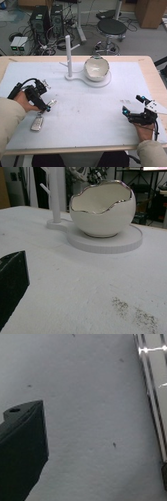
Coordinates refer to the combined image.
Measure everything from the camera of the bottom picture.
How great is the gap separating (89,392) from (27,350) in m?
0.043

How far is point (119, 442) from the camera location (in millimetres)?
139

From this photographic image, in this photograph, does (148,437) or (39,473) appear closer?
(39,473)

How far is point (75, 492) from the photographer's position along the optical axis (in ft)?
0.474

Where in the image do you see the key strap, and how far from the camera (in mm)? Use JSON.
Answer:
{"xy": [161, 405], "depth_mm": 127}

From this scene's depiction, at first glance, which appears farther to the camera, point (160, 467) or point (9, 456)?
point (160, 467)

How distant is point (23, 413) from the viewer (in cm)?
9.5

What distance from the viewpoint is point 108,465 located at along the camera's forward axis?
14.0 cm

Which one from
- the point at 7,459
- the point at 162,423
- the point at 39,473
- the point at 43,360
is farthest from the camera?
the point at 43,360

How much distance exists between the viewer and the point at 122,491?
0.456 feet

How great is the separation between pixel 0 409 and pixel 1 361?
27 mm

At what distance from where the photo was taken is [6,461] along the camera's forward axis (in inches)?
3.14

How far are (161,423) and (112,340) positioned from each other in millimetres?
54

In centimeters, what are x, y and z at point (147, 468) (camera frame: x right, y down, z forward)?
(3.5, 2.8, 13.6)

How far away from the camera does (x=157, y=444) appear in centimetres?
13.5

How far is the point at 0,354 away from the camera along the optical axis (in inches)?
6.03

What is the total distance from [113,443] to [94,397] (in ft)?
0.090

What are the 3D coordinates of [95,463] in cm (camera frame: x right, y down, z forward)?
(0.7, 2.5, 14.2)
